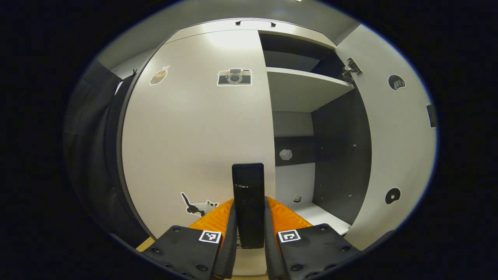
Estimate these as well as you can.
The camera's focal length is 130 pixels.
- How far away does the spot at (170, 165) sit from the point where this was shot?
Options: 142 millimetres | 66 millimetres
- 142 millimetres
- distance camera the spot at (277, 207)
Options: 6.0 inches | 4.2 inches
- 4.2 inches
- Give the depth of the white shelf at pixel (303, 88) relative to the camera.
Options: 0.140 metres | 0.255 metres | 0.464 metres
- 0.255 metres
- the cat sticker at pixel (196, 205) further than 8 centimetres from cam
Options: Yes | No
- Yes
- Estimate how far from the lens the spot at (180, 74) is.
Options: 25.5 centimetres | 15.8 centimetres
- 15.8 centimetres
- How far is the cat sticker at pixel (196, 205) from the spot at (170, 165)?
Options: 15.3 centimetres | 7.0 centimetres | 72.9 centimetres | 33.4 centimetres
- 7.0 centimetres
